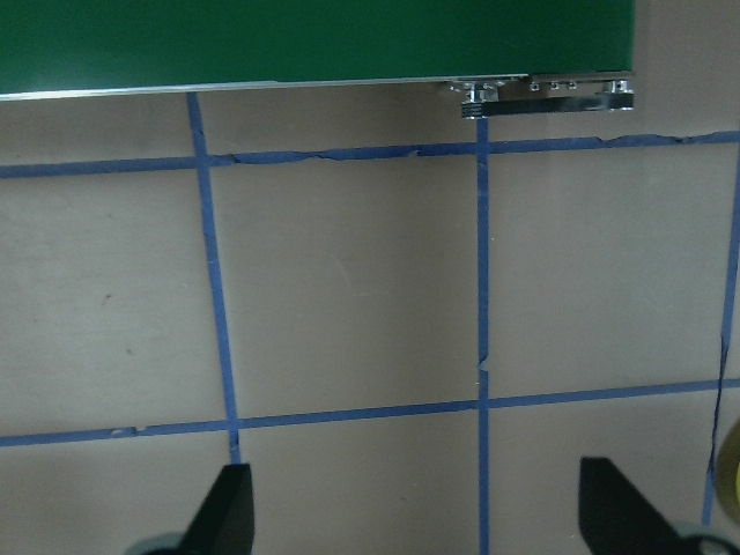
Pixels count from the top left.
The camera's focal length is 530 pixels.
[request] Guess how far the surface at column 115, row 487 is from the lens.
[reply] Looks like 511 mm.
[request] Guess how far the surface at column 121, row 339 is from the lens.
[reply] Looks like 478 mm.
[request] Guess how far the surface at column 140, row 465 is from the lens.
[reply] Looks like 507 mm.
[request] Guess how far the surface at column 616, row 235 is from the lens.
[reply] Looks like 491 mm.
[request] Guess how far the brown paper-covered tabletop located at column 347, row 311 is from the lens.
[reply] Looks like 489 mm.
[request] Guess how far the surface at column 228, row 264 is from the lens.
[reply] Looks like 470 mm.
